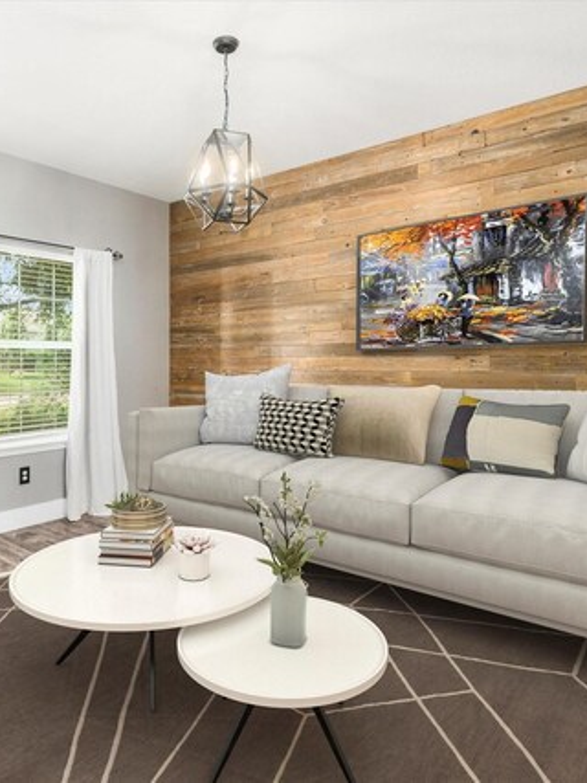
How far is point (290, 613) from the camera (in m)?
1.47
